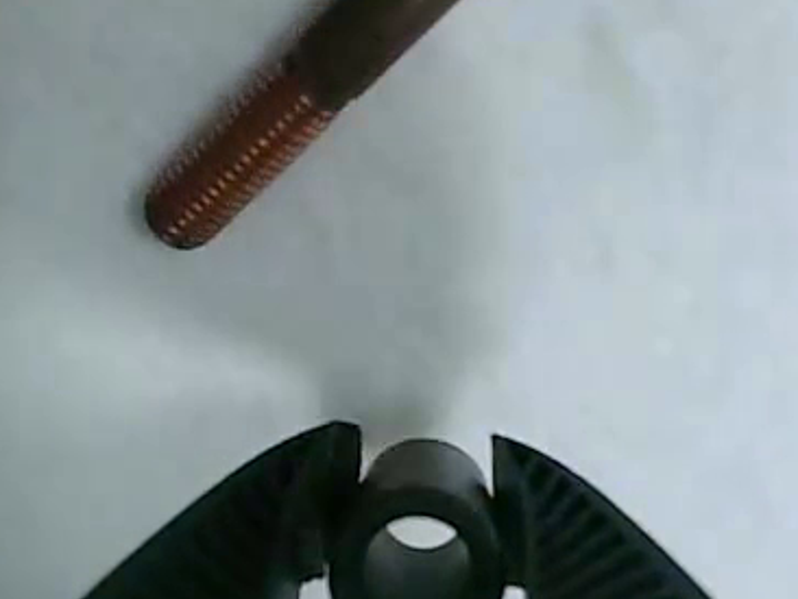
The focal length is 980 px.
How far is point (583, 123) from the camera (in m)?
0.13
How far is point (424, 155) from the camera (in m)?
0.13
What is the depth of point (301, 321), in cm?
14.3
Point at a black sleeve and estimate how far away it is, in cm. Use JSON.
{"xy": [419, 554], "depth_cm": 12.7}
